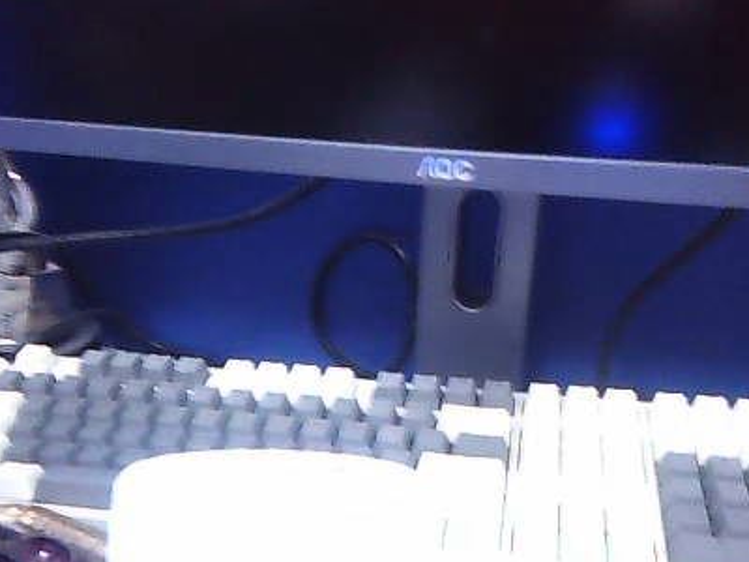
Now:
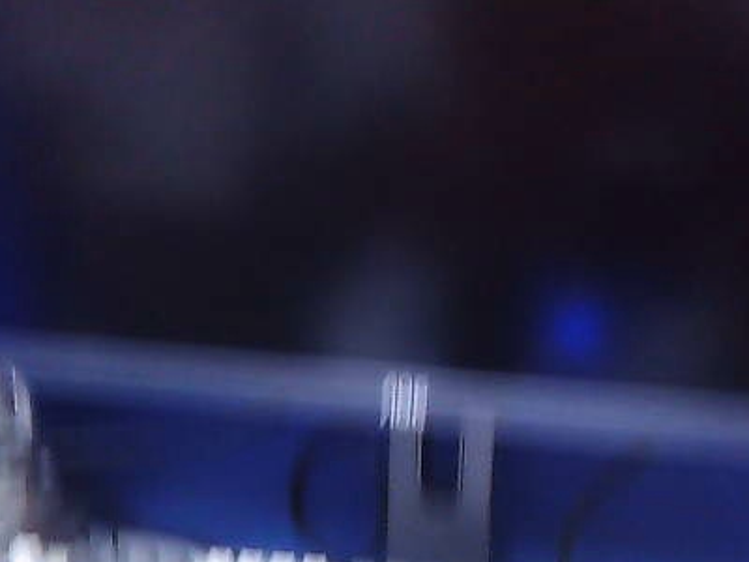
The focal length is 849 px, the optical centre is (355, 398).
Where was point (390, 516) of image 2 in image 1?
[418, 320]
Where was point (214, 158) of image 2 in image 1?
out of view
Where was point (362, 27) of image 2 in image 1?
out of view
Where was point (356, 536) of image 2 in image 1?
[382, 354]
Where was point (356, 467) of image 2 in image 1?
[381, 274]
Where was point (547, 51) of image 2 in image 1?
out of view
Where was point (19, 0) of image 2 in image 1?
out of view
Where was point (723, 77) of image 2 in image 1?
out of view
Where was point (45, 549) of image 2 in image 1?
[56, 352]
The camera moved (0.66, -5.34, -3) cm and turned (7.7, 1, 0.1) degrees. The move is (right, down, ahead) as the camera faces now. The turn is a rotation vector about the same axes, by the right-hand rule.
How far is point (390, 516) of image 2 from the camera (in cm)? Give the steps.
Same point in image 1: (418, 320)
Lens distortion: small
Corrected for the turn = (418, 320) rotated by (-7.7, -1, -0.1) degrees = (403, 434)
Disparity in y = 434 - 516 = -82 px
Pixels from centre = 434 - 398 = 36 px
Depth = (focal length * move down - pixels from centre * move ahead) / disparity = (849 * (-5.34) - 36 * (-3)) / (-82) = (-4533.66 - (-108)) / (-82) = -4425.66 / (-82) = 54.0 cm
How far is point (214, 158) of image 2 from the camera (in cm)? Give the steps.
Same point in image 1: out of view, so can't triangulate
Depth ≈ 41.1 cm
